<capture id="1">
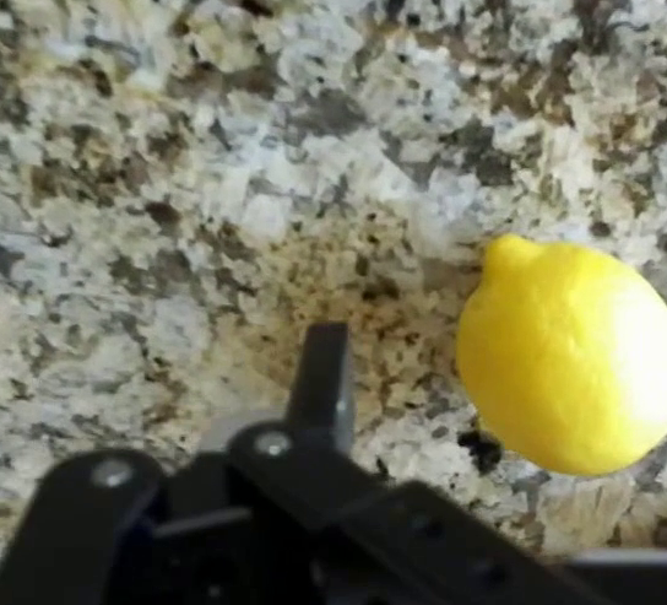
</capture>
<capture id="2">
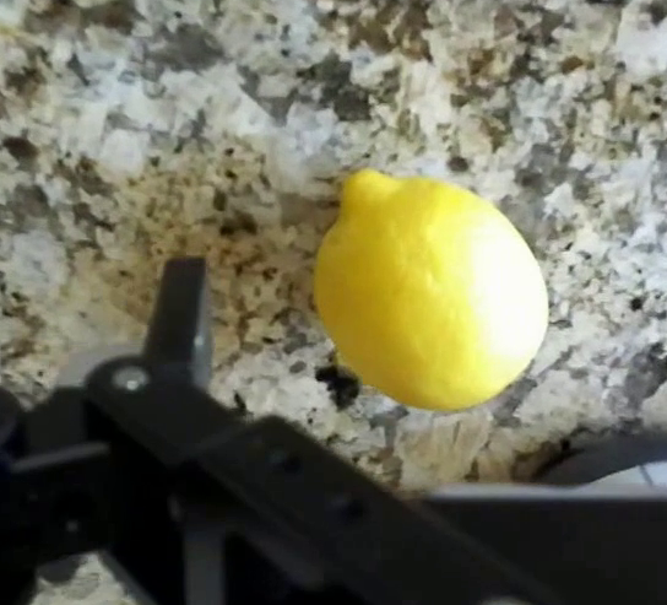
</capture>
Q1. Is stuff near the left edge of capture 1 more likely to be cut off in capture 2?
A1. yes

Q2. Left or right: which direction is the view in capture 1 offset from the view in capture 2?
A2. left

